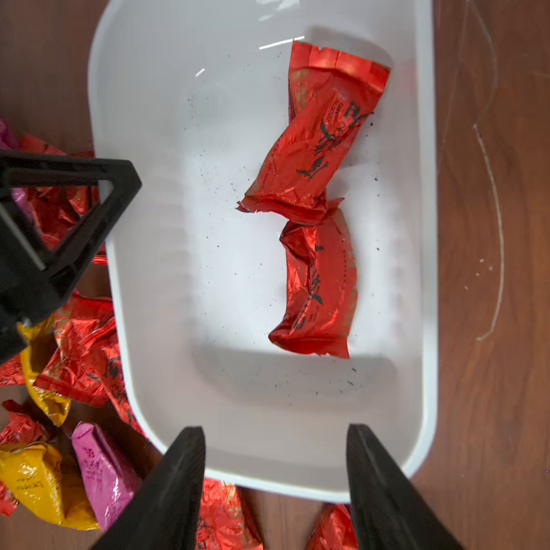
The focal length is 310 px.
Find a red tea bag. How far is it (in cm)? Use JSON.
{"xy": [321, 262], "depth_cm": 17.3}
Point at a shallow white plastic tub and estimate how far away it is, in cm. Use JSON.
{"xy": [189, 62], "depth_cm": 19.9}
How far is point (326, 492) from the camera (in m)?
0.151
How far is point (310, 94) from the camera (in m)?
0.165
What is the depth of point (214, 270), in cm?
22.3
